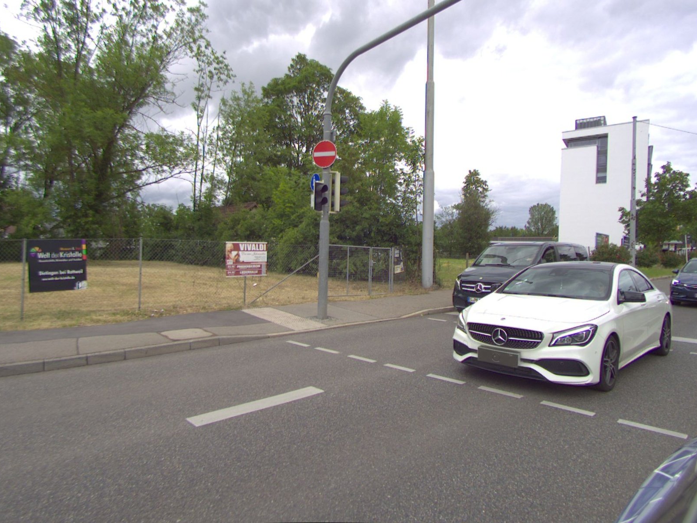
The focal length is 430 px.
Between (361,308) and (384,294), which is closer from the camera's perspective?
(361,308)

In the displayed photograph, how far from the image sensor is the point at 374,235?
1678 centimetres

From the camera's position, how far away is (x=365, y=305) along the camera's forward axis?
11.7 metres

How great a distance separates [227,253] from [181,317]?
7.54 ft

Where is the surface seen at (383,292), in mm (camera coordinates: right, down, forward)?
(1120, 964, 14194)

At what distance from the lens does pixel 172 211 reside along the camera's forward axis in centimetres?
3252

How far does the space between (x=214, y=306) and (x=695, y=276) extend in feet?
45.5

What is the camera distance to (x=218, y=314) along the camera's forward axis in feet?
30.5

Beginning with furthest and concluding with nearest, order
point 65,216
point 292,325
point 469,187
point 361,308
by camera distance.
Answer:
1. point 469,187
2. point 65,216
3. point 361,308
4. point 292,325

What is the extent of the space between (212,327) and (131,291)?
5752mm

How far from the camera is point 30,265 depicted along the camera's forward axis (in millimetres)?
7961

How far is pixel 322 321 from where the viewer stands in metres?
9.43

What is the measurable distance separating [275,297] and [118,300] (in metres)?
4.01

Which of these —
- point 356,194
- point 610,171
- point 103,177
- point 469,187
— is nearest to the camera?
point 356,194

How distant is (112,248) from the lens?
3304 cm

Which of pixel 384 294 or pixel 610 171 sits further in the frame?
pixel 610 171

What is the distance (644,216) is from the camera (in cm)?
3727

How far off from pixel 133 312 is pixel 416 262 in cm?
1040

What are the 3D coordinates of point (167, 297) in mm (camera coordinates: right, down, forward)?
(-4944, 933, 11572)

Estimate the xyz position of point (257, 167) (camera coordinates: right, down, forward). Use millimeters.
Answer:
(-5714, -5681, 26759)

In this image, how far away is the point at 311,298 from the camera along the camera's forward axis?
1213cm

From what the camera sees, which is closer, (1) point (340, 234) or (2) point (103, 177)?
(1) point (340, 234)

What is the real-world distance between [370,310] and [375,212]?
611cm
